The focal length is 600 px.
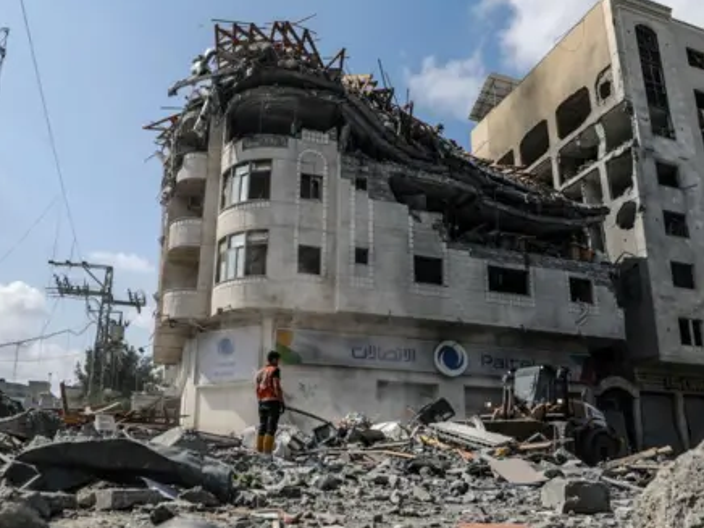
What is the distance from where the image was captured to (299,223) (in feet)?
76.9

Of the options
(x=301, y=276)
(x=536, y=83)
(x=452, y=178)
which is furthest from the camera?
(x=536, y=83)

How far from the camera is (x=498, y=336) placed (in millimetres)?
25916

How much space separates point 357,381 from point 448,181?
9.74 meters

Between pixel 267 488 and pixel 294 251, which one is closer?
pixel 267 488

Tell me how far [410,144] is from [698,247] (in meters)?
15.4

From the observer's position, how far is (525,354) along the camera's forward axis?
2630 cm

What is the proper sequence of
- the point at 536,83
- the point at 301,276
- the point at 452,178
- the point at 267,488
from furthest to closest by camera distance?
the point at 536,83
the point at 452,178
the point at 301,276
the point at 267,488

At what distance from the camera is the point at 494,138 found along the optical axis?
40.7 meters

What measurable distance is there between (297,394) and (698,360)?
18.9 metres

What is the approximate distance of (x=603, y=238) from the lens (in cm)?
3134

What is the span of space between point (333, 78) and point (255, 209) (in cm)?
655

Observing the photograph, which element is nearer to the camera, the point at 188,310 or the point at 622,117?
the point at 188,310

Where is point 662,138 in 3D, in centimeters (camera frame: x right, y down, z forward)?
(1582, -641, 3102)

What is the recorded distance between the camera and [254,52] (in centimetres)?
2467

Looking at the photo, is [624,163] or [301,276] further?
[624,163]

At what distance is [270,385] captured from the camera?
11.8 metres

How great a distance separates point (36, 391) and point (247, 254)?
1929cm

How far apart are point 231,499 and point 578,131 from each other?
3108cm

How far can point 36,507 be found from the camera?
4.66m

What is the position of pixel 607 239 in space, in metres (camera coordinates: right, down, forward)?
(13.16, -1.24, 31.23)

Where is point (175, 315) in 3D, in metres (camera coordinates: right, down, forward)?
(-6.88, 2.01, 23.44)

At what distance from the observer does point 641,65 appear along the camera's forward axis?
105 ft
